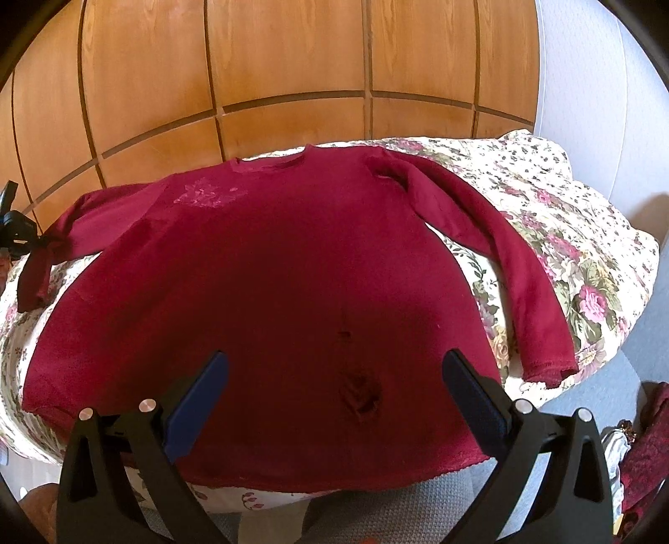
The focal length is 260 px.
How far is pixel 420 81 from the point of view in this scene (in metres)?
0.528

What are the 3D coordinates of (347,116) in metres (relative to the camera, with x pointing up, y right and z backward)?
(0.428, 0.037, -0.572)

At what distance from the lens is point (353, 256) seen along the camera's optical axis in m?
0.215

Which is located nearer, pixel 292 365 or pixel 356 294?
pixel 292 365

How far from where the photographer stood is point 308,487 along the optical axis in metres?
0.109

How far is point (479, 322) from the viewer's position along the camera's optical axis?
16.5cm

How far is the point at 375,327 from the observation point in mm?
170

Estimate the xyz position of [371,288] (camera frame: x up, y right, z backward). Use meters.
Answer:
(-0.006, 0.028, -0.191)

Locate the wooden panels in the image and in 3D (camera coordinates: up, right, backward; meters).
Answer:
(293, 63), at (0.518, -0.096, -0.444)

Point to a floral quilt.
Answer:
[586, 260]

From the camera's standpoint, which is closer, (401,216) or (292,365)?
(292,365)

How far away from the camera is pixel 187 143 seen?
50.5cm

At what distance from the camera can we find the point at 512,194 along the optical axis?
35.9 cm

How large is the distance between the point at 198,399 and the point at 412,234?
0.212m

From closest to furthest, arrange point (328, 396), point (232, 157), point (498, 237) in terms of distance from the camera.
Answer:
point (328, 396) < point (498, 237) < point (232, 157)

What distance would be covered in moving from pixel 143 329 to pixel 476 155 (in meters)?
0.744

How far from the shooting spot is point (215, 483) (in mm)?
102

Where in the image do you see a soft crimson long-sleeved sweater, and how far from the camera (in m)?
(268, 293), 0.189 m

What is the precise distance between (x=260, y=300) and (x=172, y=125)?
59.6cm

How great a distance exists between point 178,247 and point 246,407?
0.610 feet
